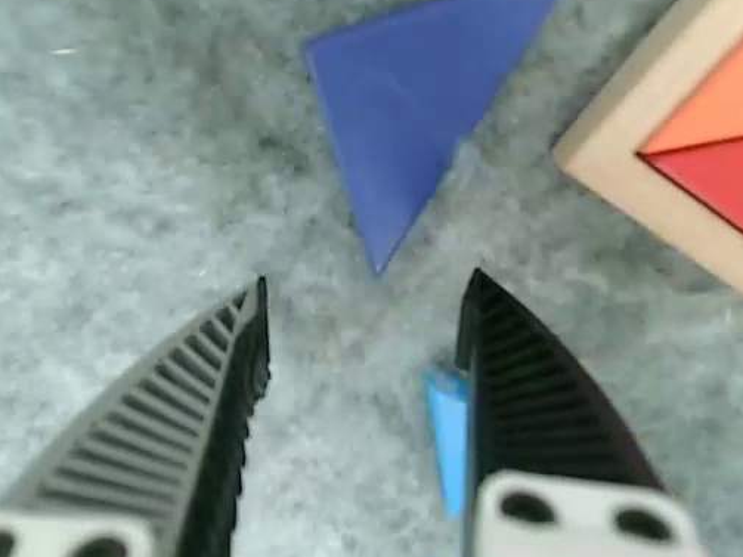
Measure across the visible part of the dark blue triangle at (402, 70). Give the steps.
Actual size ~ 3.2 cm
Edge pixels: (338, 28), (480, 120)
Apparent size = sqrt((480 - 338)**2 + (120 - 28)**2) = 169 px
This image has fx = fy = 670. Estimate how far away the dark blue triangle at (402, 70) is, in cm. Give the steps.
Depth = focal length * actual size / apparent size = 670 * 3.2 / 169 = 12.7 cm
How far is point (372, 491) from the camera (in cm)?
17.6
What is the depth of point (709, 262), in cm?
13.7
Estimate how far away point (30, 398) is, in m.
0.161
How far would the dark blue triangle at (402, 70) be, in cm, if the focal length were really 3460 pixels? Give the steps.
Depth = focal length * actual size / apparent size = 3460 * 3.2 / 169 = 65.5 cm
